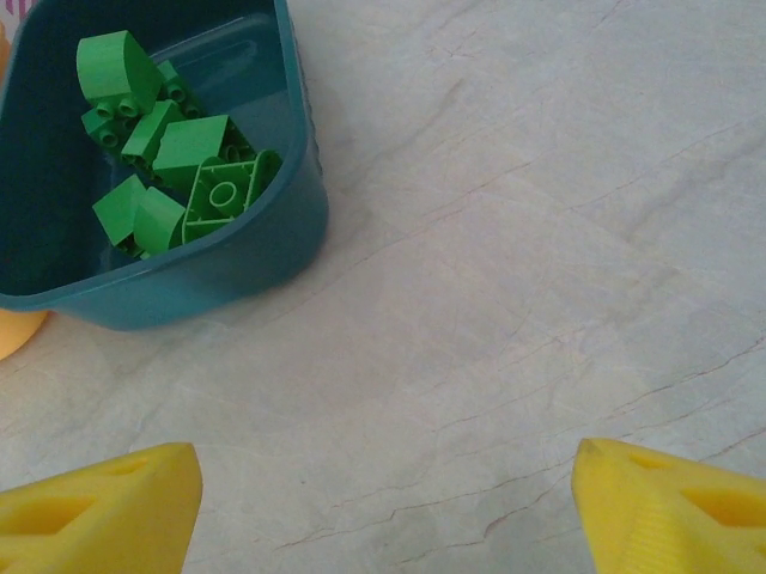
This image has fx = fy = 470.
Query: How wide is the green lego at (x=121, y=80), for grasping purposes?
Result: 40 mm.
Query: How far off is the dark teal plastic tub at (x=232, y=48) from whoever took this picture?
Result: 322 mm.
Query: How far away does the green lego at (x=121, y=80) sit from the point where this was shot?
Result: 249 mm.
